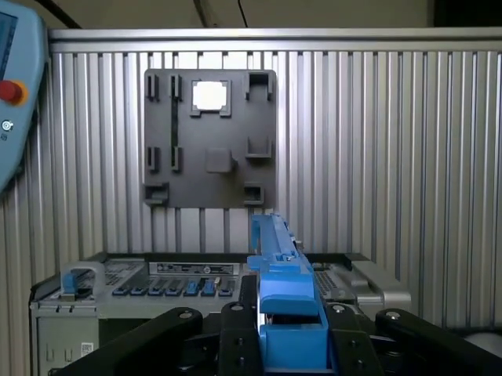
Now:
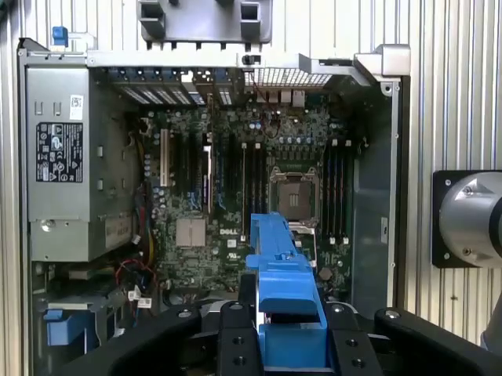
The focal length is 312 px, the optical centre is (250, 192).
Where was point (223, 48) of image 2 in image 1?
[226, 211]
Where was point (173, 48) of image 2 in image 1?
[176, 210]
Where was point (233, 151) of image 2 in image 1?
hidden
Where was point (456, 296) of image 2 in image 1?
out of view
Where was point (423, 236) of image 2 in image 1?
out of view
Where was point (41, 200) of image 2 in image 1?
out of view
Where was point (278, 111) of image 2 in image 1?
hidden
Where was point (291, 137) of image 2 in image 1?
hidden
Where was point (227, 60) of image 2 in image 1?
hidden
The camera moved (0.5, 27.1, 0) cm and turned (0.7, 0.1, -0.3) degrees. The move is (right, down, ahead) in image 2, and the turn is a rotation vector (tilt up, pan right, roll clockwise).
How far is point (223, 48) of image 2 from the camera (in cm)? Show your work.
Match in image 1: (226, 211)
Lens distortion: small
Corrected for the turn = (226, 211) rotated by (-0.7, -0.1, 0.3) degrees = (225, 215)
Shift in y = 215 - 48 = 167 px
Pixels from centre = 215 - 192 = 23 px
Depth = (focal length * move down - pixels from centre * move ahead) / shift = (312 * 27.1 - 23 * 0) / 167 = (8455.2 - 0) / 167 = 8455.2 / 167 = 50.6 cm
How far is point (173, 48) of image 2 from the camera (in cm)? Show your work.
Match in image 1: (176, 210)
Lens distortion: small
Corrected for the turn = (176, 210) rotated by (-0.7, -0.1, 0.3) degrees = (175, 213)
Shift in y = 213 - 48 = 165 px
Pixels from centre = 213 - 192 = 21 px
Depth = (focal length * move down - pixels from centre * move ahead) / shift = (312 * 27.1 - 21 * 0) / 165 = (8455.2 - 0) / 165 = 8455.2 / 165 = 51.2 cm
